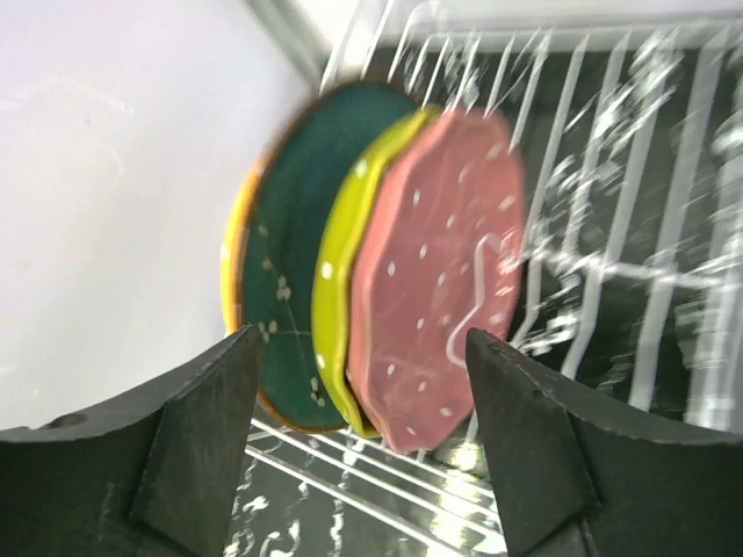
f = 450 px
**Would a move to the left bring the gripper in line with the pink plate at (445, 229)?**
no

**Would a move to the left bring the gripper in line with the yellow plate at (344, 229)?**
yes

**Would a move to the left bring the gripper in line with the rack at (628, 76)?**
no

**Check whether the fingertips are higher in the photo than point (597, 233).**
No.

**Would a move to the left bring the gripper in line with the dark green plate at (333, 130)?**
yes

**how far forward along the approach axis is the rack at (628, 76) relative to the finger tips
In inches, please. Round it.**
That'd be 11 inches.

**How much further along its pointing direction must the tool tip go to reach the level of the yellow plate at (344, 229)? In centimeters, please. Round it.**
About 6 centimeters along the axis.

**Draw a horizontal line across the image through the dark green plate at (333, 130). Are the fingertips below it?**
Yes.

